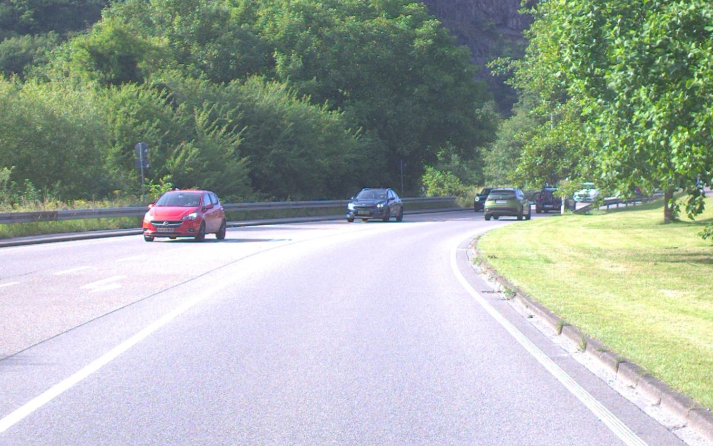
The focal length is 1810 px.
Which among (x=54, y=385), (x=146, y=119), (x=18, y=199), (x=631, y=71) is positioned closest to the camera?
(x=54, y=385)

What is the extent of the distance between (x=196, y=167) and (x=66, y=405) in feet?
206

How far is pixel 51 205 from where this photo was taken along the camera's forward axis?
56595 millimetres

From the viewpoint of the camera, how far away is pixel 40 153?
6593 centimetres

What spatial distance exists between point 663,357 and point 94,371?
4.77 metres

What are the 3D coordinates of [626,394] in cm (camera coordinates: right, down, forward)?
(202, 128, 1354)

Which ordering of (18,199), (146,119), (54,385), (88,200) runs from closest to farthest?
(54,385), (18,199), (88,200), (146,119)

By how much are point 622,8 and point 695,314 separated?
8577mm

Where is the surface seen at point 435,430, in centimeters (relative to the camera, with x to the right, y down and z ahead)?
(51, 132, 1158)

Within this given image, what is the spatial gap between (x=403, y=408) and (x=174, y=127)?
214 ft

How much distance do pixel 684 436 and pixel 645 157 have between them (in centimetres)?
1515

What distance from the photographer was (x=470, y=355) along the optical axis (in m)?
16.7

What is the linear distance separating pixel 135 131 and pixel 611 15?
48.4 meters

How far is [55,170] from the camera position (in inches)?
2590

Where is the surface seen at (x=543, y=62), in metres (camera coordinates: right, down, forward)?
(4.06, -3.45, 39.10)

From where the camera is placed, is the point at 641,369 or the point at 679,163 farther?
the point at 679,163

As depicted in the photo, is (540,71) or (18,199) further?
(18,199)

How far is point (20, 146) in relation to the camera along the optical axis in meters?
66.7

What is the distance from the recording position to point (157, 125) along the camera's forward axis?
248 ft

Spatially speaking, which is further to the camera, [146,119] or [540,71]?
[146,119]

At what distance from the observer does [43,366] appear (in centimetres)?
1565

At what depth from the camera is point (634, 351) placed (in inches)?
614

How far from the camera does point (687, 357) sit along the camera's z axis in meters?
15.1
